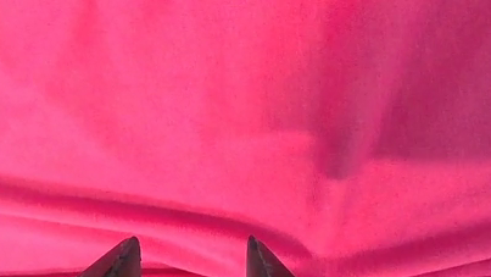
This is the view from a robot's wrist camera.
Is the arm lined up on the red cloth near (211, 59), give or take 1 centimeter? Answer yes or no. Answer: no
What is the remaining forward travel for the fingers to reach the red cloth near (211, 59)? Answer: The approach-axis offset between the TCP and the red cloth near (211, 59) is 5.8 centimeters.
